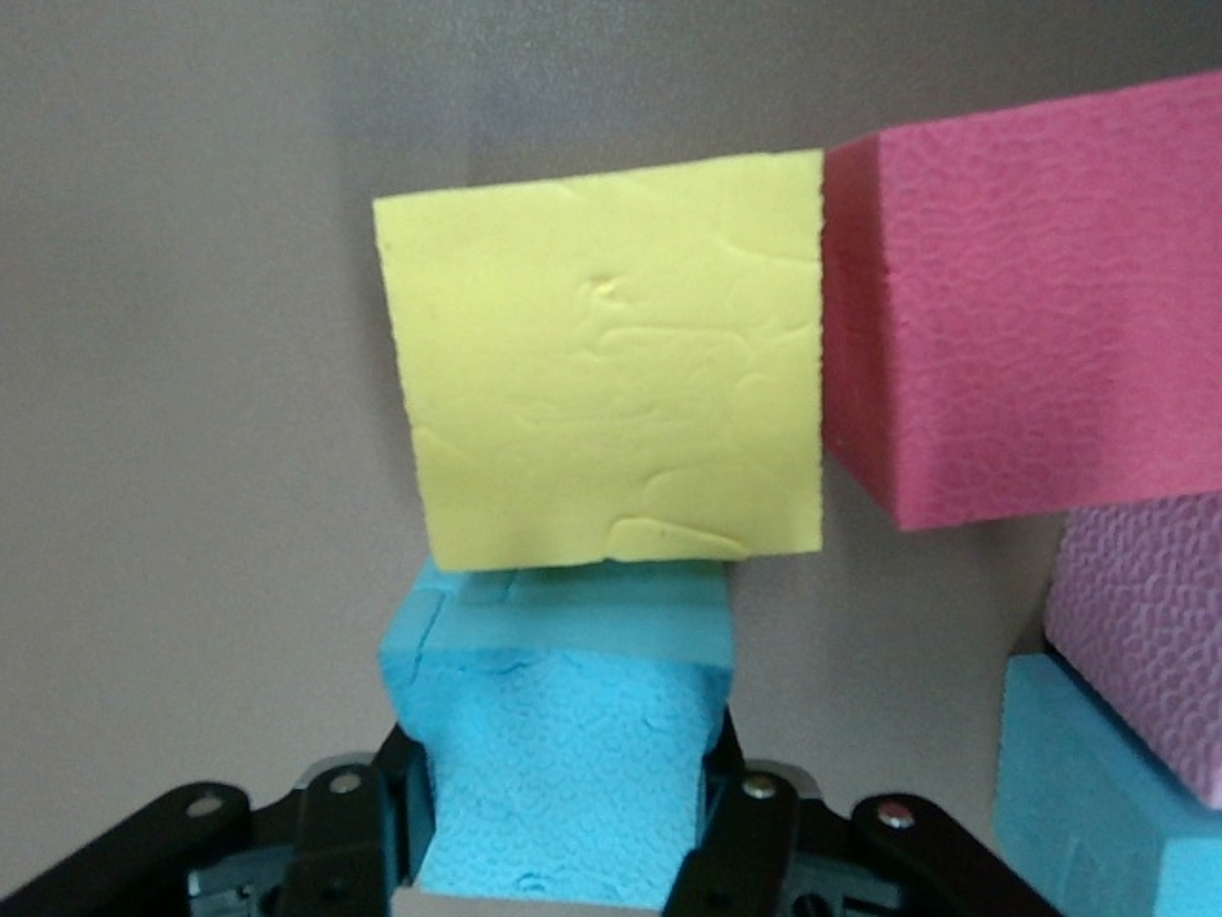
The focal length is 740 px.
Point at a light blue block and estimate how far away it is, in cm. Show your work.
Pixel: (568, 734)
Edge pixels: (407, 734), (718, 736)
Span in pixels = √((718 − 407)² + (736 − 734)²) = 311 px
True span ≈ 5.4 cm
Distance = focal length × true span / span in pixels = 740 × 5.4 / 311 = 12.8 cm
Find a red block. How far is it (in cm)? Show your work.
Pixel: (1032, 316)
Edge pixels: (1022, 107), (1022, 514)
Span in pixels = 514 − 107 = 407 px
True span ≈ 5.8 cm
Distance = focal length × true span / span in pixels = 740 × 5.8 / 407 = 10.5 cm
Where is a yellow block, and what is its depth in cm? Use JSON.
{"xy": [602, 365], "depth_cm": 11.0}
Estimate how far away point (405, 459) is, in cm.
17.8
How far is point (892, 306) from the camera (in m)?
0.106
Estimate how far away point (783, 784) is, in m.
0.116
